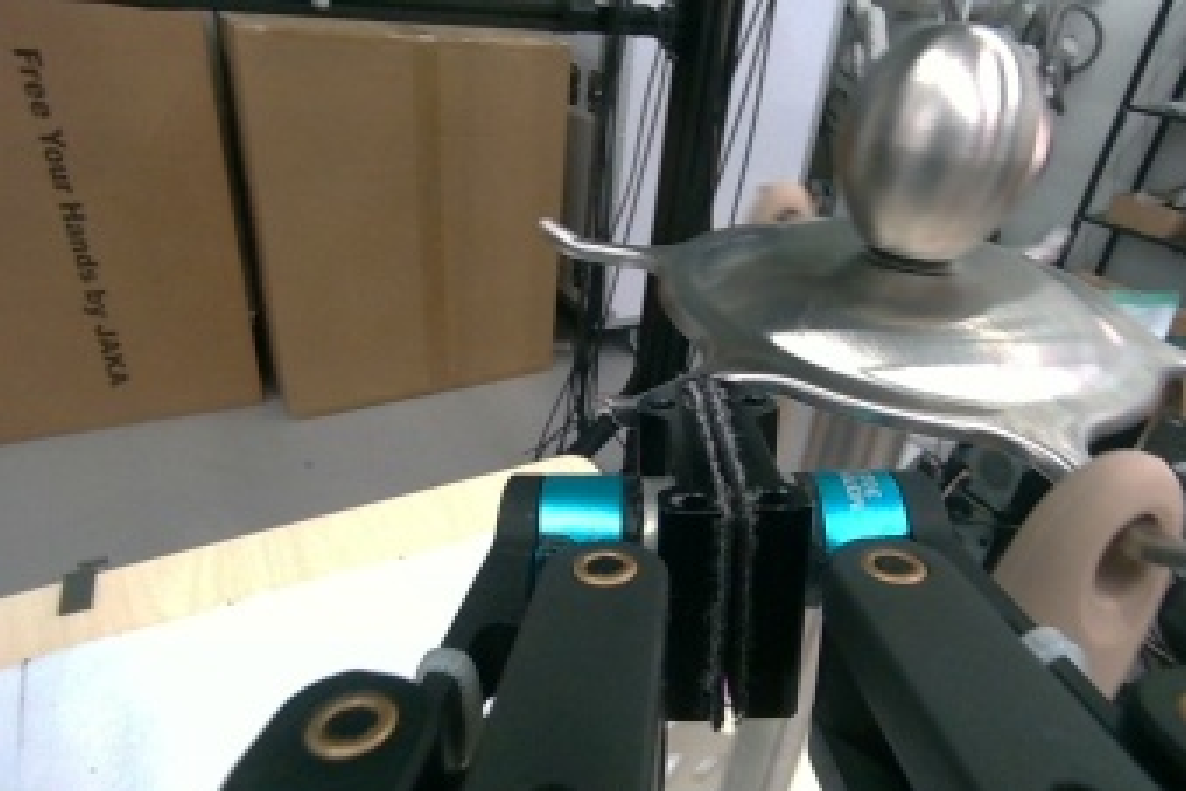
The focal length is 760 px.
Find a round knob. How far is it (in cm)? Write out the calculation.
Position in the image: (946, 134)
Opposite edges: (860, 82), (1013, 200)
Apparent span = sqrt((1013 - 860)^2 + (200 - 82)^2) = 193 px
Real span: about 3.0 cm
Depth = focal length * real span / apparent span = 760 * 3.0 / 193 = 11.8 cm
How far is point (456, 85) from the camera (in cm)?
170.2
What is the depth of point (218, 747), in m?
0.463
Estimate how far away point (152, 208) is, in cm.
158.8
